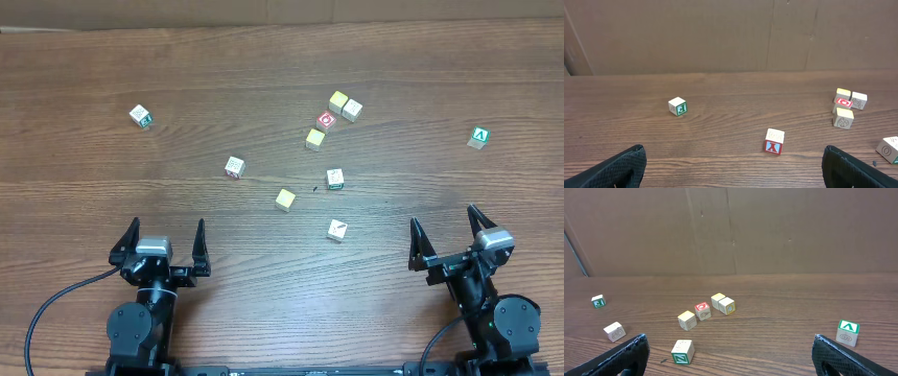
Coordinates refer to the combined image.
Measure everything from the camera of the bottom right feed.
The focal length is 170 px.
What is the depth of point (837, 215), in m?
0.494
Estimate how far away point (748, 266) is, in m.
0.637
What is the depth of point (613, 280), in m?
0.773
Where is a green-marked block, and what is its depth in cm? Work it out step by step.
Position in the image: (682, 351)
Edge pixels: (671, 352), (693, 352)
Size in the image = 693 - 671 = 22 px
Actual size: about 4.2 cm
Depth = focal length * actual size / size in the image = 170 * 4.2 / 22 = 32.5 cm
